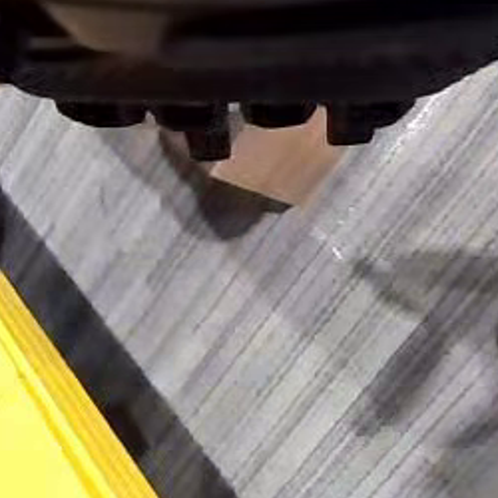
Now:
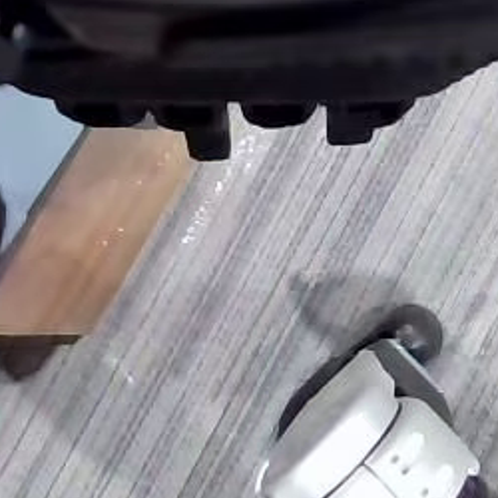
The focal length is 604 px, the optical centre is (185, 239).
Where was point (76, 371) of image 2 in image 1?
[282, 240]
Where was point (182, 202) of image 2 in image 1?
hidden
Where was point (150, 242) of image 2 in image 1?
hidden
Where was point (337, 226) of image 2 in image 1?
out of view
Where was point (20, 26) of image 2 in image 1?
on the gripper
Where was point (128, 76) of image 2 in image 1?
on the gripper
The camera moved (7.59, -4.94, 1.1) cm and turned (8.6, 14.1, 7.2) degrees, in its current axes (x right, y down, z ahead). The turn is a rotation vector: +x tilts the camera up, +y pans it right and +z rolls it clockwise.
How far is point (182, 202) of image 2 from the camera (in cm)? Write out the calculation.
Match in image 1: hidden, so can't triangulate
Depth: about 72.3 cm
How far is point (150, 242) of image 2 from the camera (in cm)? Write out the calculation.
Match in image 1: hidden, so can't triangulate
Depth: about 72.6 cm
